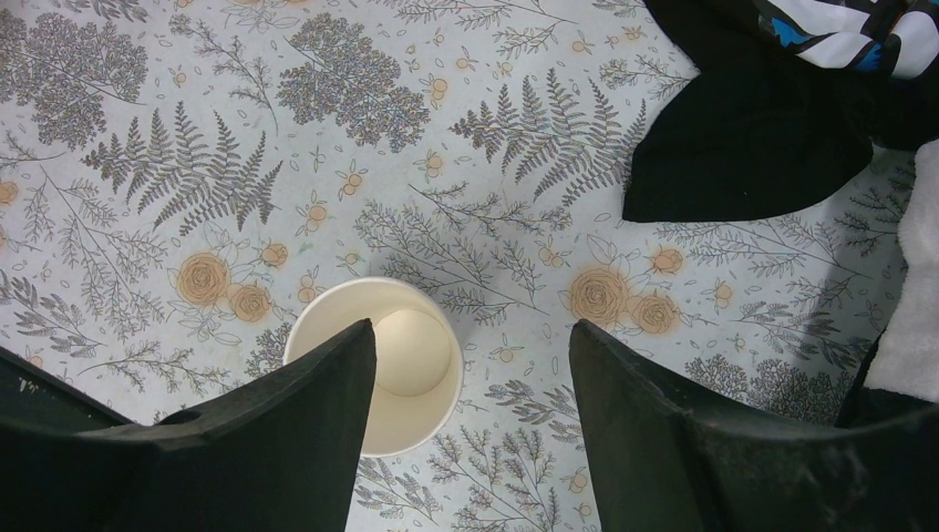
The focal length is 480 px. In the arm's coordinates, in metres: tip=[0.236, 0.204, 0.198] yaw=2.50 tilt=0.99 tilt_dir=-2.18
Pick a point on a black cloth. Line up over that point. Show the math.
Black cloth: at (753, 123)
Going straight down, the gripper lands at: (488, 329)
Offset right in the image ≈ 0.186 m
Offset up in the image ≈ 0.140 m
Image right, in the arm's axes = (cos(yaw), sin(yaw)) = (cos(2.50), sin(2.50)) = (-0.801, 0.598)
Image up, in the arm's axes = (-sin(yaw), cos(yaw)) = (-0.598, -0.801)
Move = offset right × image right + offset up × image up = 0.186 × (-0.801, 0.598) + 0.140 × (-0.598, -0.801) = (-0.233, -0.001) m
New position = tip + move = (0.236, 0.204) + (-0.233, -0.001) = (0.003, 0.203) m
Distance to move = √((-0.233)² + (-0.001)²) = 0.233 m
Already lined up (within 0.02 m)? 0.233 ≥ 0.02, so no
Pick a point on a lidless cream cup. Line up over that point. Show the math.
Lidless cream cup: at (411, 355)
Going straight down, the gripper lands at: (488, 329)
Offset right in the image ≈ -0.055 m
Offset up in the image ≈ -0.018 m
Image right, in the arm's axes = (cos(yaw), sin(yaw)) = (cos(2.50), sin(2.50)) = (-0.801, 0.598)
Image up, in the arm's axes = (-sin(yaw), cos(yaw)) = (-0.598, -0.801)
Move = offset right × image right + offset up × image up = -0.055 × (-0.801, 0.598) + (-0.018) × (-0.598, -0.801) = (0.055, -0.018) m
New position = tip + move = (0.236, 0.204) + (0.055, -0.018) = (0.291, 0.186) m
Distance to move = √(0.055² + (-0.018)²) = 0.058 m
Already lined up (within 0.02 m)? 0.058 ≥ 0.02, so no
